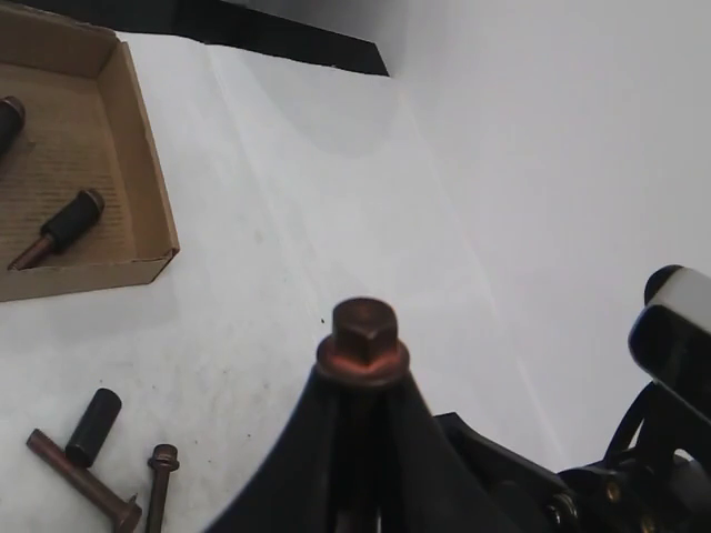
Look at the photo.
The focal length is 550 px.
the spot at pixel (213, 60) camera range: 0.514 m.
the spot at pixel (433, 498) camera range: 0.076 m.
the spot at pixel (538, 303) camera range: 0.593 m.
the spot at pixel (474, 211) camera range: 0.641 m.
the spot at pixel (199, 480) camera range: 0.333 m.
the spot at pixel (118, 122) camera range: 0.393 m.
